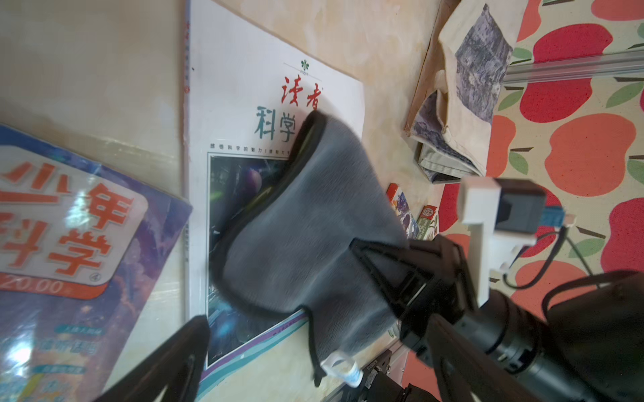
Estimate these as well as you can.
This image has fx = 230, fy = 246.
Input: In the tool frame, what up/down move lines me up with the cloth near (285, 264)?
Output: It's 5.1 cm down in the gripper's frame.
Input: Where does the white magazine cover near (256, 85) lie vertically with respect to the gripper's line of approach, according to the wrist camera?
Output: 8.1 cm up in the tool frame.
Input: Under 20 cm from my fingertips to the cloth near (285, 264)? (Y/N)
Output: Y
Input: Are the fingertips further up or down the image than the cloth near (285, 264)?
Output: The fingertips are further down in the image.
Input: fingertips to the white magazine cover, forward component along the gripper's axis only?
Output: 12.5 cm more.
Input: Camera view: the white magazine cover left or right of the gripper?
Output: That's left.
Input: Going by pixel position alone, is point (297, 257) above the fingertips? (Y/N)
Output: Y.
